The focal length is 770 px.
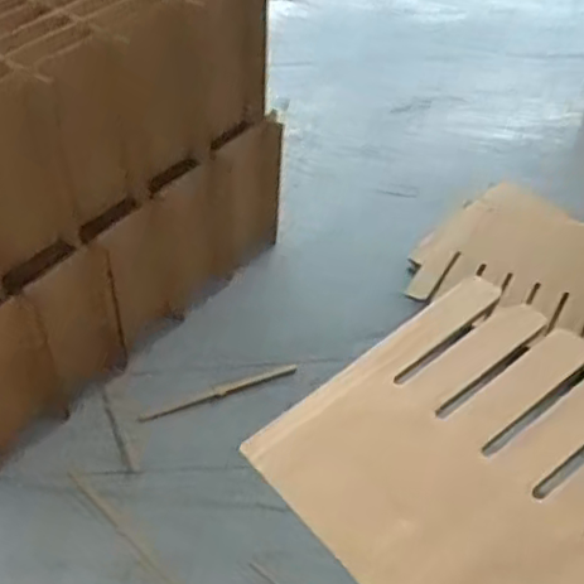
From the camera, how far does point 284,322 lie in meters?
0.887

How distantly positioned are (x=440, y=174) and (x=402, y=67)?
219mm

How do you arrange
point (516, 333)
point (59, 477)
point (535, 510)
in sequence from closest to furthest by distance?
point (535, 510), point (516, 333), point (59, 477)

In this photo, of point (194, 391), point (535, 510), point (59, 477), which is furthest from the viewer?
point (194, 391)

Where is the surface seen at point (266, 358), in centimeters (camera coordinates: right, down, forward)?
(-3.0, 7.4, 85.9)

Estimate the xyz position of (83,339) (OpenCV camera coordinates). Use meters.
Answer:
(-0.214, 0.049, 0.770)

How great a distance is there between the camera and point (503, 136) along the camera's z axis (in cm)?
114.0

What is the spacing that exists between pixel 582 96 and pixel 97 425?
0.865 metres

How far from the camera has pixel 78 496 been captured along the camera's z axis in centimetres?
71.6

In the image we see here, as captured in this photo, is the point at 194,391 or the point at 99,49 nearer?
the point at 99,49

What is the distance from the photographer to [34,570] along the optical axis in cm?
66.4

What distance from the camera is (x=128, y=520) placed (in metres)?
0.705

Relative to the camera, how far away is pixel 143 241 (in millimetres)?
819

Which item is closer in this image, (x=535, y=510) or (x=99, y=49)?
(x=535, y=510)

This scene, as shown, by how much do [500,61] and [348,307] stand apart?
56.4 cm

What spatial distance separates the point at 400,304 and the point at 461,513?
546mm

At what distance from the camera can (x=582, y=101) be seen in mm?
1198

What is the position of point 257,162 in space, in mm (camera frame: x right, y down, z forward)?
(-40, -146, 869)

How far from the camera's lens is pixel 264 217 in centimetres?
90.6

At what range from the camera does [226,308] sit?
34.72 inches

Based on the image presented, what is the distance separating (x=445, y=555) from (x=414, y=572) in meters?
0.016

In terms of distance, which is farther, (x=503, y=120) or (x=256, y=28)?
(x=503, y=120)

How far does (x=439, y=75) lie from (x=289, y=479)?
96.0cm
